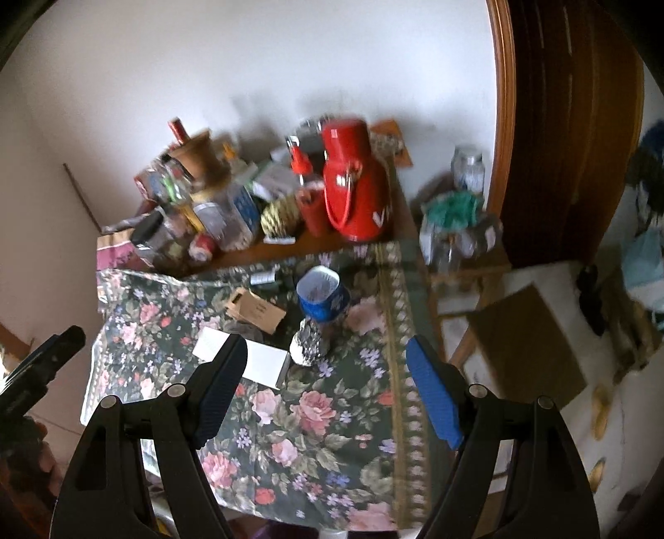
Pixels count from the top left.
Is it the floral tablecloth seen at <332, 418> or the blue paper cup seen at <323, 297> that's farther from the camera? blue paper cup
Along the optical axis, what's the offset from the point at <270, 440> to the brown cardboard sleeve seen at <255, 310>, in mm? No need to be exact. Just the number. 98
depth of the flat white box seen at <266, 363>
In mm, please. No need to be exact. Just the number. 304
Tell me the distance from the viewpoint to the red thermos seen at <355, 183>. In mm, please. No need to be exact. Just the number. 324
